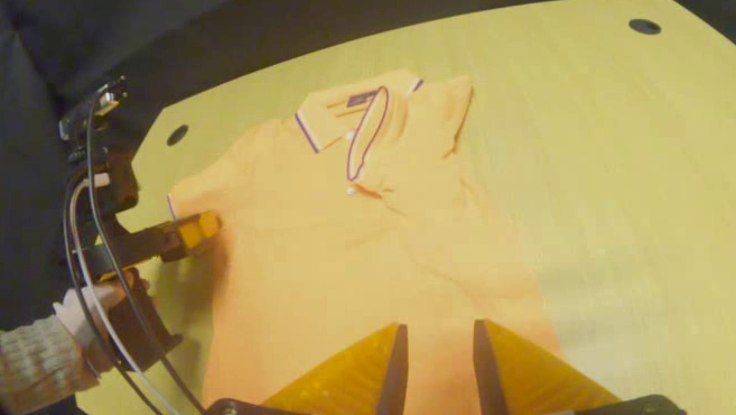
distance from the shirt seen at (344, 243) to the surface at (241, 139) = 28.5cm
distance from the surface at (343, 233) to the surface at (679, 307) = 28.8cm
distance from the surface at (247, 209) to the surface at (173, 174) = 23.0cm
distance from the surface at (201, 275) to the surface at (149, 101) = 65.3cm
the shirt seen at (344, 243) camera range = 31.9cm
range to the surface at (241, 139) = 49.8cm
